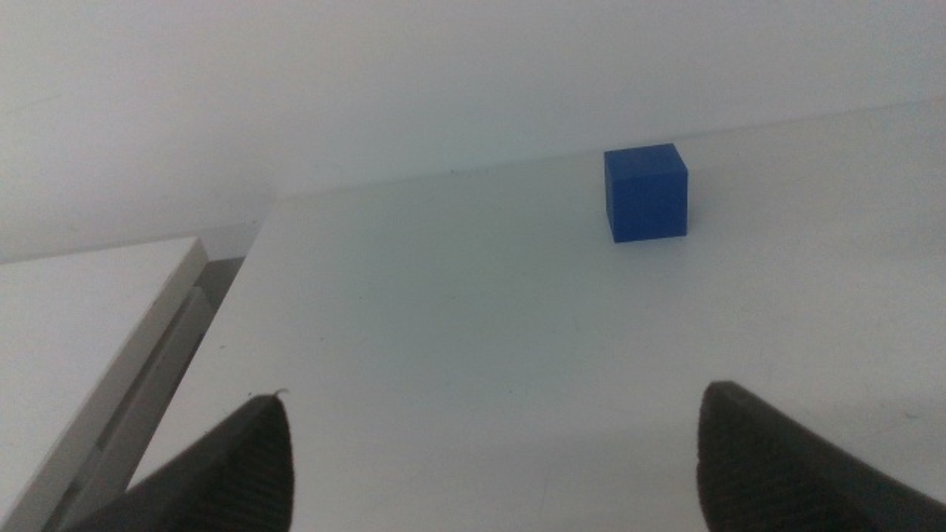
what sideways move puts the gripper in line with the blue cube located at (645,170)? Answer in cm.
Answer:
Right by 11.1cm.
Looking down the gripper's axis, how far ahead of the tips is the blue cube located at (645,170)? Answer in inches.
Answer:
13.3in.
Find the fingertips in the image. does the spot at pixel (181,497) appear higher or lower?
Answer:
Lower.
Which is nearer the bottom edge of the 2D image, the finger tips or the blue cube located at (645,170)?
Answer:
The finger tips.
